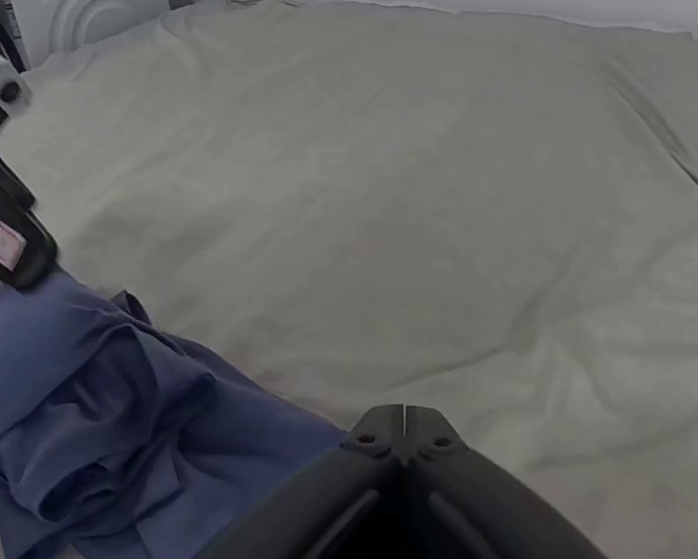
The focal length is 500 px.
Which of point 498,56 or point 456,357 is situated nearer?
point 456,357

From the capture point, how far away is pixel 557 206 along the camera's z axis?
0.388m

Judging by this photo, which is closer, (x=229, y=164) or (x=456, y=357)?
(x=456, y=357)

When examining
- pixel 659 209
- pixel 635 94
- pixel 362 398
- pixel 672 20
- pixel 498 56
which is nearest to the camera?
pixel 362 398

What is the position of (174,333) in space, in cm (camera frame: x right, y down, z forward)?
(-12.8, 4.2, 35.4)

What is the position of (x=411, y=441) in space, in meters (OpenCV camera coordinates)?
(0.011, 0.032, 0.095)

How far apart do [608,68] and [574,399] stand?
52.7 centimetres

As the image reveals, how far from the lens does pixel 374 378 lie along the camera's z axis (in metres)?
0.304

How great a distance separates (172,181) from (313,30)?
55.2cm

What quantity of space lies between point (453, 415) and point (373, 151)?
311 mm

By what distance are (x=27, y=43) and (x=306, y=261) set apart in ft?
4.352

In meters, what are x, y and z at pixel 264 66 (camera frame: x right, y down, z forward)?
(-0.146, -0.345, 0.760)

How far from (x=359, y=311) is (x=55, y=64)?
1.164 m

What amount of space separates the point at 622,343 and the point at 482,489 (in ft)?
0.830

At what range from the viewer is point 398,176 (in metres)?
0.459

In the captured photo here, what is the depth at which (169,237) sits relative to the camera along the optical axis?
1.443 ft

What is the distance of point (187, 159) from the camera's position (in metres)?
0.547

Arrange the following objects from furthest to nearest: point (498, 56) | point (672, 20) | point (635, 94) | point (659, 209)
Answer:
1. point (672, 20)
2. point (498, 56)
3. point (635, 94)
4. point (659, 209)

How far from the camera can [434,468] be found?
0.275 ft

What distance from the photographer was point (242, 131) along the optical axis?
579mm

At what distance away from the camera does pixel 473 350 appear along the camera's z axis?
1.004 ft

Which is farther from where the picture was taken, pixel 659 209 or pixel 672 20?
pixel 672 20

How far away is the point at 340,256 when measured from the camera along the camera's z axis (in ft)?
1.281
